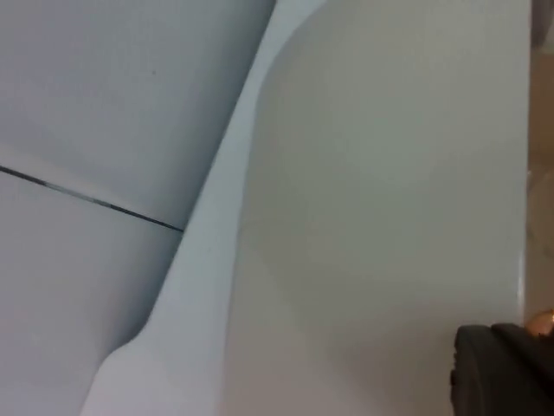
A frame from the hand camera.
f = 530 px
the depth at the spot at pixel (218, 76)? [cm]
48.7 centimetres
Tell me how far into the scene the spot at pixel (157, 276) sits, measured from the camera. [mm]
502 millimetres
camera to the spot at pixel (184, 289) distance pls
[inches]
17.9 inches
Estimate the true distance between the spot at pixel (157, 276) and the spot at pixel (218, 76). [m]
0.194 metres
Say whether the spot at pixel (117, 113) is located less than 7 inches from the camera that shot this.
Nope
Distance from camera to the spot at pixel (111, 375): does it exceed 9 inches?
Yep
